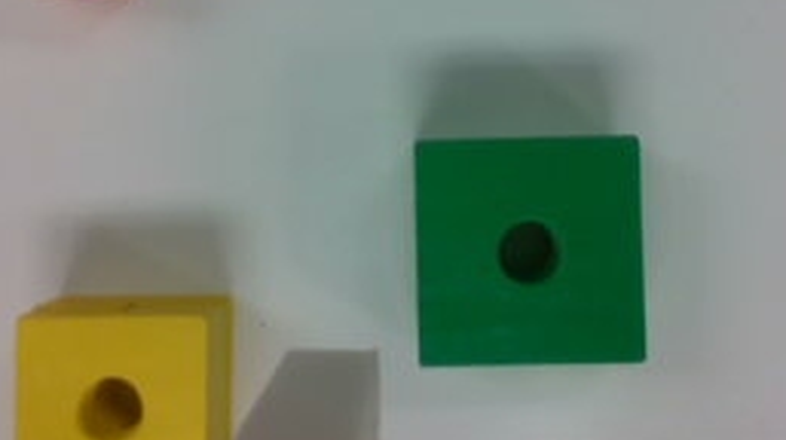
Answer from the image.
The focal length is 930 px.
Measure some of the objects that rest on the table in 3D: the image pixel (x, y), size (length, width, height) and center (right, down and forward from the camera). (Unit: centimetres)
green cube: [530, 252], [5.9, 5.9, 3.0], [3.6, 0.7, 26.1] cm

